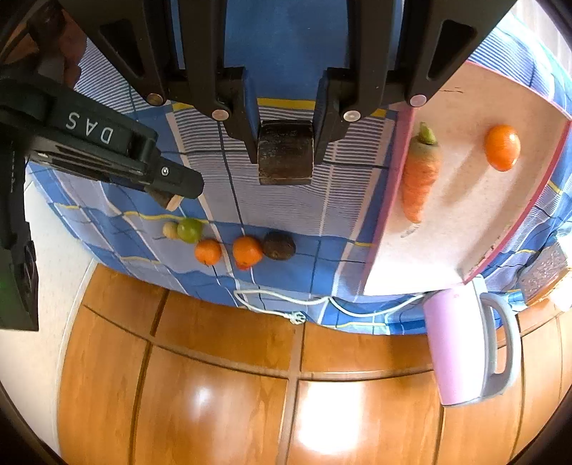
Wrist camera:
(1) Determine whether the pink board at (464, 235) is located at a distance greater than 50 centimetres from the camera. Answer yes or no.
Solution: no
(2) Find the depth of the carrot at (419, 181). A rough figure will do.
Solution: about 14 centimetres
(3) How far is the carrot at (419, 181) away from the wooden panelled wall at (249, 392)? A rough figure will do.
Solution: about 51 centimetres
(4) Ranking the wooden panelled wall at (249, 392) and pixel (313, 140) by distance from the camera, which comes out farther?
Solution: the wooden panelled wall at (249, 392)
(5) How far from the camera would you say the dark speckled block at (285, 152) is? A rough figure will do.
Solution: about 10 centimetres
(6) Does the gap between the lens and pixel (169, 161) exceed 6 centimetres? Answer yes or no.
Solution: yes
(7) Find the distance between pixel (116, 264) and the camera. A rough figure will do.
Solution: about 47 centimetres
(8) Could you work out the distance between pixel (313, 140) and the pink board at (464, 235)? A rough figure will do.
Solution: about 25 centimetres
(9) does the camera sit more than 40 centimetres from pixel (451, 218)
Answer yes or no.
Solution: no
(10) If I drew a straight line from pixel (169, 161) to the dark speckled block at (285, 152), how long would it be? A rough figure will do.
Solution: about 7 centimetres
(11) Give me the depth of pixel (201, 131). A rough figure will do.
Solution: about 16 centimetres
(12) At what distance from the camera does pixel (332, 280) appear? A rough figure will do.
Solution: about 32 centimetres
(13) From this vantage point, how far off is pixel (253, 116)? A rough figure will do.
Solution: about 8 centimetres
